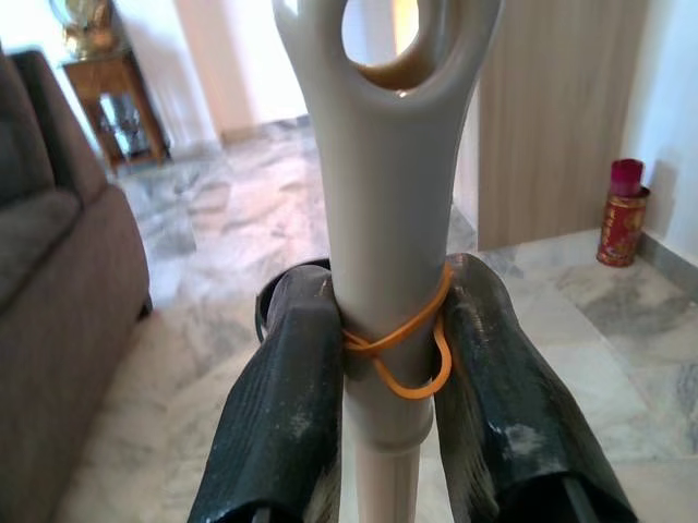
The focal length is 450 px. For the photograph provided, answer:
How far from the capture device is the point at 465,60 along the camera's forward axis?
60mm

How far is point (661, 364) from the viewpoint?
0.944 metres

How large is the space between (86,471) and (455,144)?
1.142 m

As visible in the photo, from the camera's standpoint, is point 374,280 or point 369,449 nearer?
point 374,280

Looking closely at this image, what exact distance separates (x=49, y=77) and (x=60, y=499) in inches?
36.37

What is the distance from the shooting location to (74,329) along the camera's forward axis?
90.7 cm

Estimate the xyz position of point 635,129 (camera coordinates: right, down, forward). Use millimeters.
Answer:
(760, -357, 1183)

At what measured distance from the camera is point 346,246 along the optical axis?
7.2 centimetres

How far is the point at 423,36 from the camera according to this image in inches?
2.49

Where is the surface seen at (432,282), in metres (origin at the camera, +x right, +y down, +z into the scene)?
(0.014, 0.004, 0.076)

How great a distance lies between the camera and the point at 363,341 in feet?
0.263

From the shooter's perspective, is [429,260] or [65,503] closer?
[429,260]

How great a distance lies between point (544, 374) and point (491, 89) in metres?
1.189

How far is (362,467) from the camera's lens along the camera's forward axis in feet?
0.384

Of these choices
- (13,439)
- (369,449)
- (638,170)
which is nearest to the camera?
(369,449)

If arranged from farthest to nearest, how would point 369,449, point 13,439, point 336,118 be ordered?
point 13,439 > point 369,449 > point 336,118

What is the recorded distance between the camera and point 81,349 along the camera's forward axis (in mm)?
918

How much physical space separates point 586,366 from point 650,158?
1.964 ft

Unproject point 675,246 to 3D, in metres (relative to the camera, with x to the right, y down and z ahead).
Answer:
(0.825, -0.037, 1.124)

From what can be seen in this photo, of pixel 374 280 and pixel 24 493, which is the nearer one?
pixel 374 280

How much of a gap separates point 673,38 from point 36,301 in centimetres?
146.4

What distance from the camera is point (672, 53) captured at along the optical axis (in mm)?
1017
